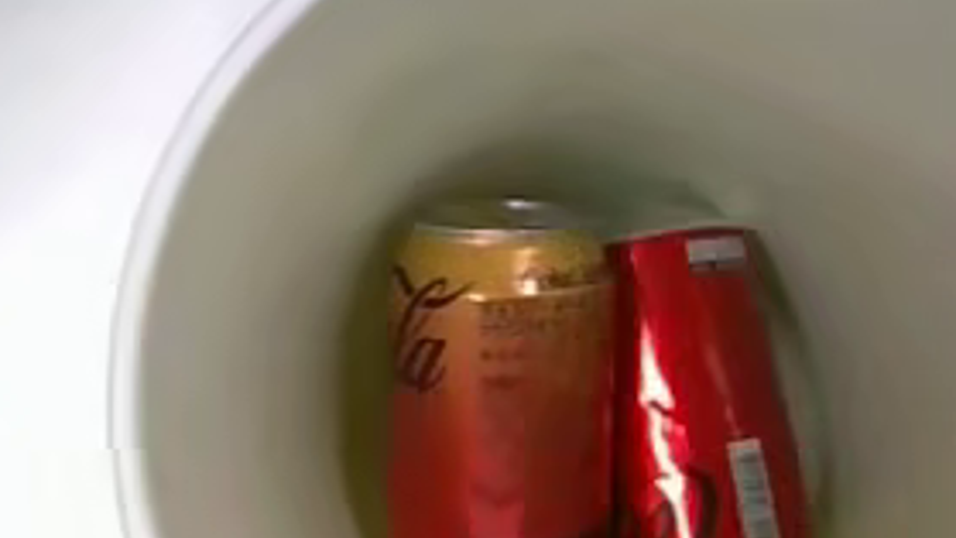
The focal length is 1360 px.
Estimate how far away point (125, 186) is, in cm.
50.7
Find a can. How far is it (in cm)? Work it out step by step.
Location: (501, 347)
Endpoints: (392, 421), (608, 421)
Size in the image = 608 − 392 = 216 px
Real size ≈ 6.2 cm
Distance = focal length × real size / size in the image = 1360 × 6.2 / 216 = 39.0 cm
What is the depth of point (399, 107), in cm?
33.2
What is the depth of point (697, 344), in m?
0.402
